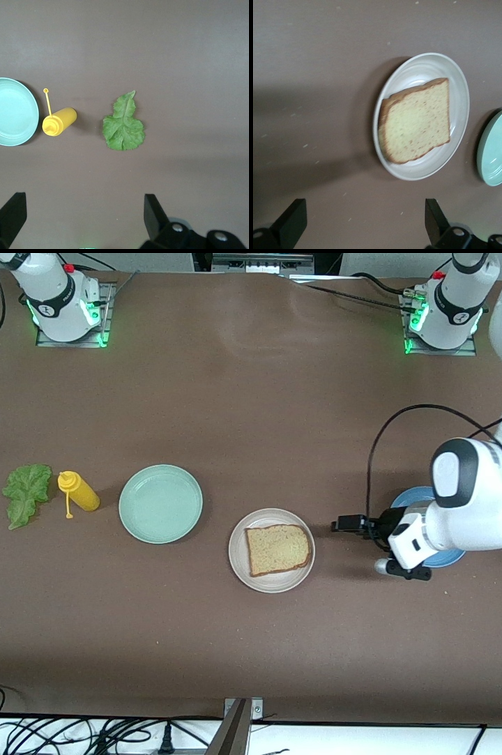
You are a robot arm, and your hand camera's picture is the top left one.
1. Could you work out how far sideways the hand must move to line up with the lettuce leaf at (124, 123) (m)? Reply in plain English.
Laterally, the lettuce leaf at (124, 123) lies away from the gripper tips by 0.081 m to the right.
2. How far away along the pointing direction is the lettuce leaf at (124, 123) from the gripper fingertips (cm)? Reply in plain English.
Moving straight along its axis, the tool tip reaches the level of the lettuce leaf at (124, 123) after 39.2 cm.
